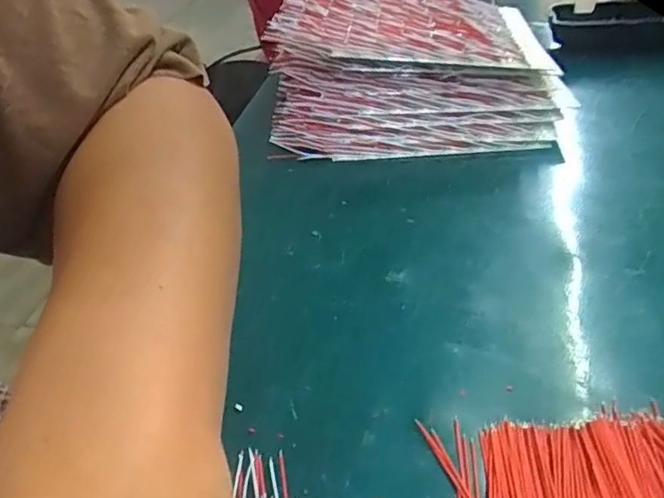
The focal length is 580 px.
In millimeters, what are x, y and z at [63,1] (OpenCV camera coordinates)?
(-99, -91, 211)

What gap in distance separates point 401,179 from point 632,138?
0.499ft

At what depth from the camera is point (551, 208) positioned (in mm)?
327

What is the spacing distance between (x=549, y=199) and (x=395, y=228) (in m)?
0.092

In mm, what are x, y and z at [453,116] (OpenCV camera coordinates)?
(78, -85, 379)

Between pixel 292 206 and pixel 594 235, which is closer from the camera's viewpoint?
pixel 594 235

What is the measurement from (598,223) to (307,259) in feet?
0.509

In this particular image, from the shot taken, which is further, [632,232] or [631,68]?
[631,68]

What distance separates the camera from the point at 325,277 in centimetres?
29.5

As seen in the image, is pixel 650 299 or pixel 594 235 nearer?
pixel 650 299

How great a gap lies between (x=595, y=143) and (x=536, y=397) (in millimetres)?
207

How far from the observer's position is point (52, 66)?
0.200m

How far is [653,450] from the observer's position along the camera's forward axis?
20.2 centimetres

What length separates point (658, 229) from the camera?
1.016 ft

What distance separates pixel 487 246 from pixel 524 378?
0.283ft

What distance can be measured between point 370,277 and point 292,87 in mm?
177

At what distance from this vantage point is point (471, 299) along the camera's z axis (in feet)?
0.907

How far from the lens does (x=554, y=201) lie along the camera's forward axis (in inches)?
13.11

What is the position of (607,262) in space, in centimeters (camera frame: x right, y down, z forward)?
(13.5, 0.7, 29.1)

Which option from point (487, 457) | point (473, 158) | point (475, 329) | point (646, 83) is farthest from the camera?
point (646, 83)

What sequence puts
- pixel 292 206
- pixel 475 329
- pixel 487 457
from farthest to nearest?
1. pixel 292 206
2. pixel 475 329
3. pixel 487 457

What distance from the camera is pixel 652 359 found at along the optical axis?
0.803 ft

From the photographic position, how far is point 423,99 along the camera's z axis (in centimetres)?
37.9
